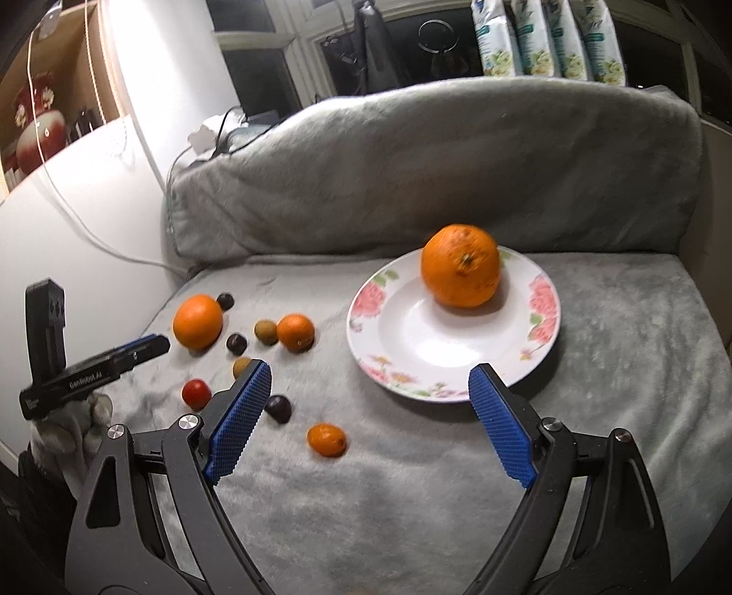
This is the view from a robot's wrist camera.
Of the small kumquat seen at column 326, row 440 and the orange seen at column 461, row 265, the more remote from the camera is the orange.
Going straight from the orange seen at column 461, row 265 to the flowered white plate seen at column 457, row 347 covers 6.7 cm.
The small kumquat seen at column 326, row 440 and point column 200, row 139 sit about 49.8 cm from each other.
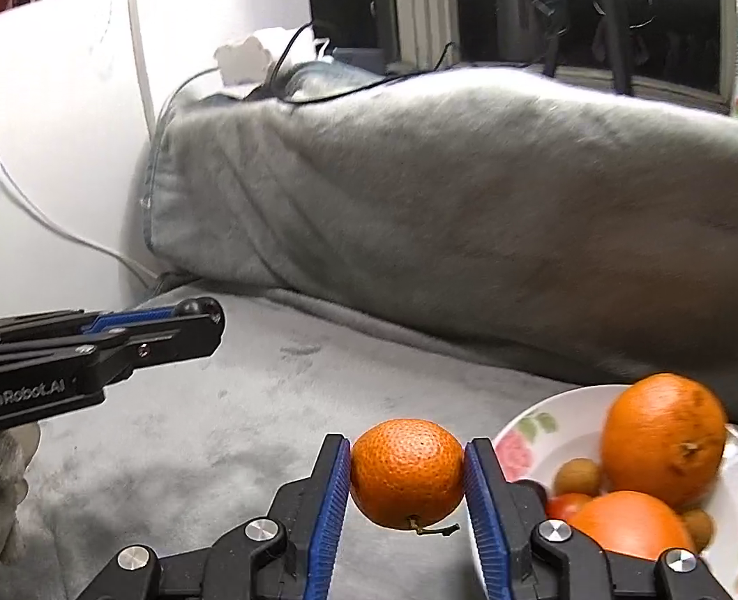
Of the dark fruit seen at column 194, row 306 and point column 644, row 513, the more remote from the camera is the dark fruit seen at column 194, row 306.
Going straight from point column 465, row 386 to the dark fruit seen at column 194, row 306 covers 19.0 cm.
Point column 131, row 413 and point column 476, row 211 sit about 30.5 cm from each other.
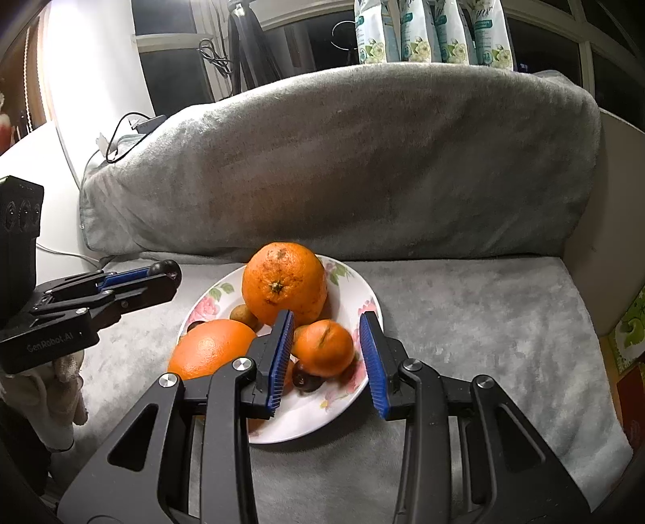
Of point column 228, row 219 and the plate seen at column 354, row 290, the more remote from the camera is point column 228, row 219.
Going straight from the plate seen at column 354, row 290 to point column 228, row 219 covers 15.9 cm.
The sofa seat seen at column 463, row 315 and point column 339, row 84 sit about 21.5 cm from each other.
